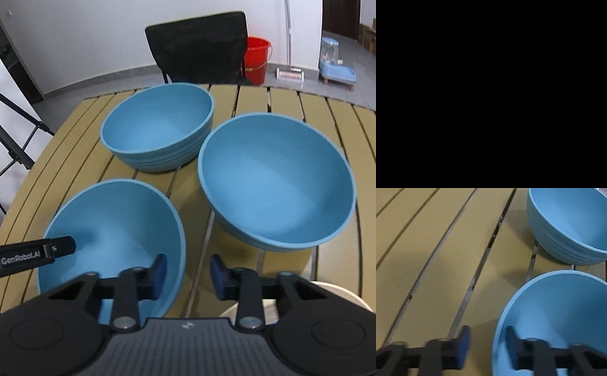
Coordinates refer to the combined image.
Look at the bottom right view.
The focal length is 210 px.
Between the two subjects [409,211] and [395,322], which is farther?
[409,211]

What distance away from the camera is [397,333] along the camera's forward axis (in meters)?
0.190

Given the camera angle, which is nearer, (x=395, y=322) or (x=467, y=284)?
(x=395, y=322)

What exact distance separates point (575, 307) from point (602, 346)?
2.04 inches

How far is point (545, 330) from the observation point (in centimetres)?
19.8

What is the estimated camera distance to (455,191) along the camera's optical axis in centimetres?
30.7

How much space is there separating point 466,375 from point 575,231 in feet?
0.838

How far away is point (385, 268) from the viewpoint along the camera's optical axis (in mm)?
222

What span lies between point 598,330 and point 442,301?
0.548ft

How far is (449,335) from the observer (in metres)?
0.199

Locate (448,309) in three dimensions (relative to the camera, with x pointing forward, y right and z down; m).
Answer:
(0.212, -0.046, 0.029)

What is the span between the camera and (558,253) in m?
0.223

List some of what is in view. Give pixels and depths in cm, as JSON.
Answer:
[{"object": "tan slatted table", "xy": [379, 262], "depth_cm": 22.7}]

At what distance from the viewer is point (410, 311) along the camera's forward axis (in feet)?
0.667

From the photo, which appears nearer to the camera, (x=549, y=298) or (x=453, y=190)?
(x=549, y=298)

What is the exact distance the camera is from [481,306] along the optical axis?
22.0 centimetres

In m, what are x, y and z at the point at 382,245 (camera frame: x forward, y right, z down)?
(0.236, -0.140, -0.046)

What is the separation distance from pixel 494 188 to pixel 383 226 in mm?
191
